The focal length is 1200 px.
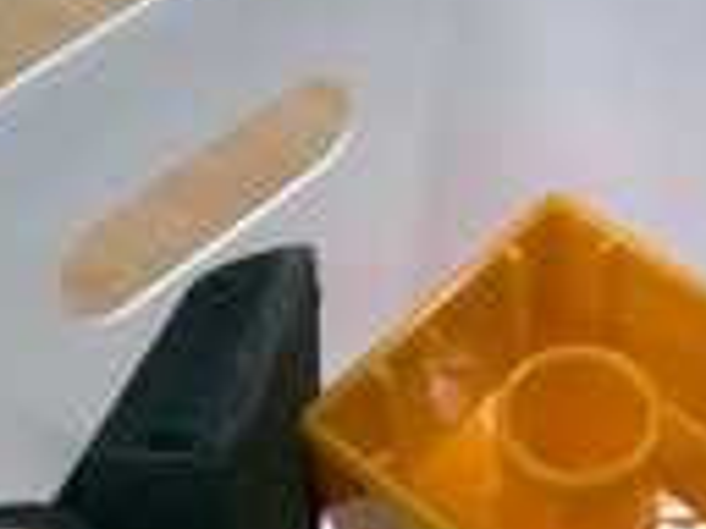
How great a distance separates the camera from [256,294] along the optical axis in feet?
0.323

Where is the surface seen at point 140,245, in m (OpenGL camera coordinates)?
(-0.072, 0.006, -0.424)

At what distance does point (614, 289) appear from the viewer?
0.112 m

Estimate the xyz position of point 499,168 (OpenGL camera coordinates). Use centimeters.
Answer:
(3.9, 2.5, -31.5)

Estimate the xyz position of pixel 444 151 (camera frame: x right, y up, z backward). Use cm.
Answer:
(2.5, 2.9, -31.3)

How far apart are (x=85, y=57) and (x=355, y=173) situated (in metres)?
0.084

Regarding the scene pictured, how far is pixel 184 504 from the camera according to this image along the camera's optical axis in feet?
0.248

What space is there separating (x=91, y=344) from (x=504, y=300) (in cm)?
16.9

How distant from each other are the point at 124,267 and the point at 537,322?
30.9cm

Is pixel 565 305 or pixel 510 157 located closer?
pixel 565 305

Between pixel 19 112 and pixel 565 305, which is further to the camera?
pixel 19 112

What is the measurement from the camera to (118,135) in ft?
0.822

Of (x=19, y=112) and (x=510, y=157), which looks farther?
(x=510, y=157)

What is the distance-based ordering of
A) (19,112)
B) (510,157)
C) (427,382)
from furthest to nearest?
(510,157) → (19,112) → (427,382)

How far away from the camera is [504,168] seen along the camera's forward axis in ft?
1.033

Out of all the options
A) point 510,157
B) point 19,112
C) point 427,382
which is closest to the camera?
point 427,382

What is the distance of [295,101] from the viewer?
0.467 m

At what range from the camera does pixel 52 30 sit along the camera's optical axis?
53.0 centimetres

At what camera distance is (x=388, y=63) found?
29.2 centimetres

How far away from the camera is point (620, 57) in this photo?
27.4 centimetres

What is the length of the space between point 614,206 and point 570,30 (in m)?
0.049

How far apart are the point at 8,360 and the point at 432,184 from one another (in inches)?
4.75
